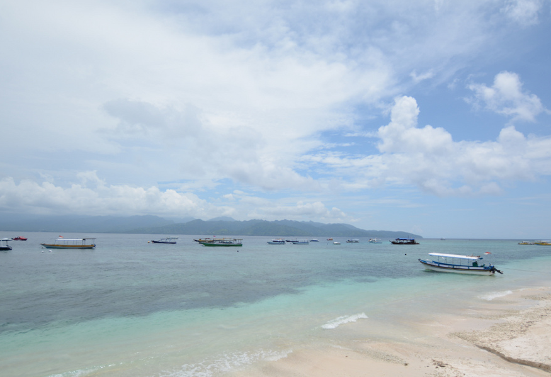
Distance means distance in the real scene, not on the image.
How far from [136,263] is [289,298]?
117 feet

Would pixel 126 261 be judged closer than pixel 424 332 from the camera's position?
No

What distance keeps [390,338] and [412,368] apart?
3658 mm

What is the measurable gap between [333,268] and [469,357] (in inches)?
1420

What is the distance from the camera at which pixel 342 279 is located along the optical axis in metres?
35.3

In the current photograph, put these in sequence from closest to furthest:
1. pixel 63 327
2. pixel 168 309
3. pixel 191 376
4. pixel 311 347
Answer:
pixel 191 376 → pixel 311 347 → pixel 63 327 → pixel 168 309

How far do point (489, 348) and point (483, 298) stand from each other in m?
15.0

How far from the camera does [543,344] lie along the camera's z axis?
497 inches

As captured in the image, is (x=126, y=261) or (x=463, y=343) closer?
(x=463, y=343)

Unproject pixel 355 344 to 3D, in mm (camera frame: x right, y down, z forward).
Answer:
(3596, 7185, 13693)

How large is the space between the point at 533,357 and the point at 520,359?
1.66 feet

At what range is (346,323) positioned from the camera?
17364mm

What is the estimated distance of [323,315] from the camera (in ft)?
63.7

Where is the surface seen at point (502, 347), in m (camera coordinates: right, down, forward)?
(9.41, 6.70, 12.83)

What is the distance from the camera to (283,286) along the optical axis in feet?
98.2

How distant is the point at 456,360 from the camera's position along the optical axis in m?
11.6

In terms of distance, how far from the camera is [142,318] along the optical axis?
17.8m

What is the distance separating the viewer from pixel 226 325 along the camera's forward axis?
16664 millimetres

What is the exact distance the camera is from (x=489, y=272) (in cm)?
3941

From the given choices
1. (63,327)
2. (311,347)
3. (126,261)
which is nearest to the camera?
(311,347)

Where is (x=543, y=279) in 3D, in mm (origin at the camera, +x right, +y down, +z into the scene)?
(31700, 11117, 37074)

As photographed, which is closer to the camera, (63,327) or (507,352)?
(507,352)

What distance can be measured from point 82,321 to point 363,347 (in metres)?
15.7
